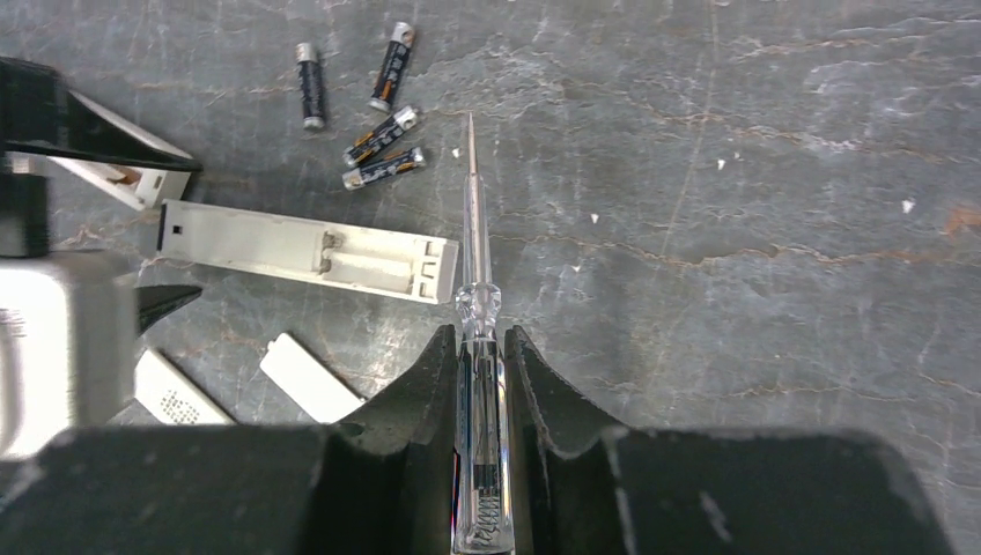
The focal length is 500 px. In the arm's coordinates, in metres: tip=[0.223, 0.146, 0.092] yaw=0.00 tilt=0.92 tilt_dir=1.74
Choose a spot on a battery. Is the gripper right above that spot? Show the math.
Battery: at (406, 161)
Spot straight below the gripper: (482, 335)
Gap right in the picture ≈ -0.053 m
Gap up in the picture ≈ 0.073 m
Picture right, in the arm's axes = (cos(yaw), sin(yaw)) = (cos(0.00), sin(0.00)) = (1.000, 0.000)
Picture up, in the arm's axes = (-sin(yaw), cos(yaw)) = (0.000, 1.000)
Move = gap right × picture right + gap up × picture up = -0.053 × (1.000, 0.000) + 0.073 × (0.000, 1.000) = (-0.053, 0.073) m
Goal = tip + move = (0.223, 0.146) + (-0.053, 0.073) = (0.170, 0.219) m
Length of the move = √((-0.053)² + 0.073²) = 0.090 m
Lined up (within 0.02 m)? 0.090 ≥ 0.02, so no
